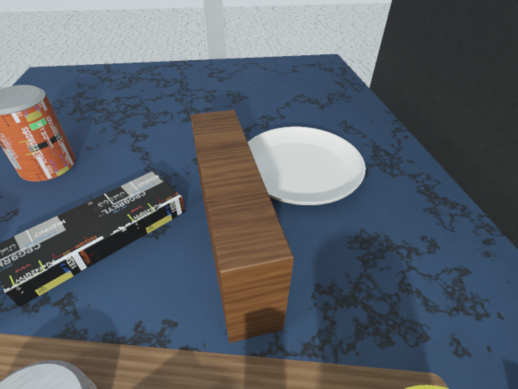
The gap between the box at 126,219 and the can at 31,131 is 106 mm.
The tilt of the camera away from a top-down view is 47°.
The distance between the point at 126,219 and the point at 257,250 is 200 mm.
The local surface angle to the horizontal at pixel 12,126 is 90°.
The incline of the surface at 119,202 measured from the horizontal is 0°.
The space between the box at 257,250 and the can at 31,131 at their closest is 196 mm.
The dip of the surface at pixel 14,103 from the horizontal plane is 2°.
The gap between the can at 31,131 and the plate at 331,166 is 243 mm.
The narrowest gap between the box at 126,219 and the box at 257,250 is 25 mm.
